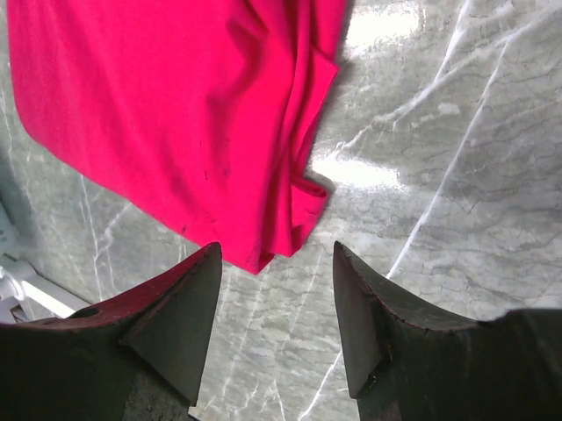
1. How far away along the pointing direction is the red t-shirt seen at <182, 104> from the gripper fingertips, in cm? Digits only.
8.5
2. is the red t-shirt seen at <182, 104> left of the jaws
Yes.
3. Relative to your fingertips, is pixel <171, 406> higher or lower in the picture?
Lower.
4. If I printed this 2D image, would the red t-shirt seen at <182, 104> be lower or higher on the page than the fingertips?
Higher.
